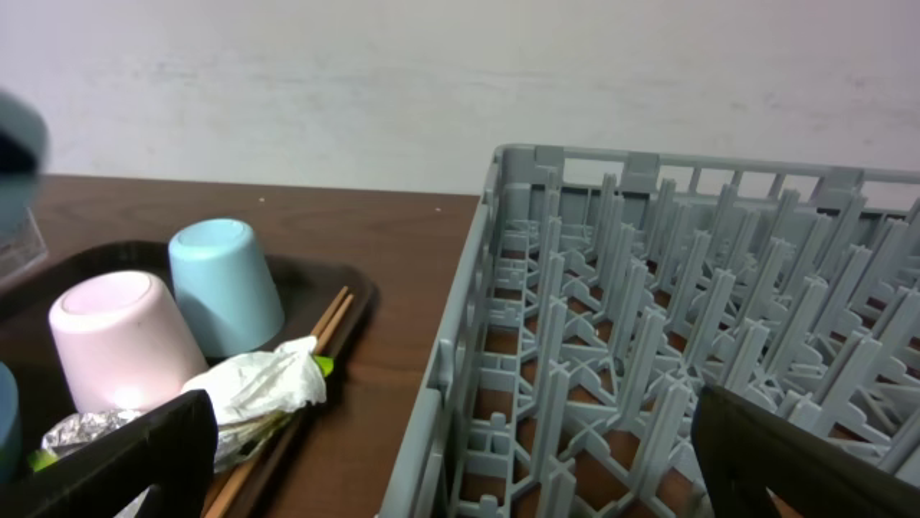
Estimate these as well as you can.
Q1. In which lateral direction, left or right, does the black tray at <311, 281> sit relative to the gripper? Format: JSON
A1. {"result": "left"}

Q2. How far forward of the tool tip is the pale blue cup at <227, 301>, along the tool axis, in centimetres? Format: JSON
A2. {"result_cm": 20.9}

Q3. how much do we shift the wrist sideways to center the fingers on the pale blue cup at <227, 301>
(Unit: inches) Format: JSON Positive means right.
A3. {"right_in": -6.3}

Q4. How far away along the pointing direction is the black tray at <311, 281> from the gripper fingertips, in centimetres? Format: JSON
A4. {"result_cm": 30.7}

